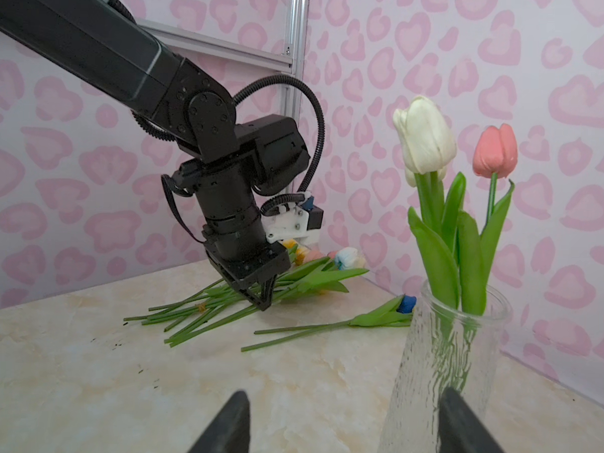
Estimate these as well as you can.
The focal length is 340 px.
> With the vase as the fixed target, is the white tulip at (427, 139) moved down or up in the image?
down
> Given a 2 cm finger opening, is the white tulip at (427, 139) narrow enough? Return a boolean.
false
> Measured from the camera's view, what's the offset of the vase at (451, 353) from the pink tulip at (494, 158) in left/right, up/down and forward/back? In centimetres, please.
5.1 to the left; 13.7 down; 4.5 back
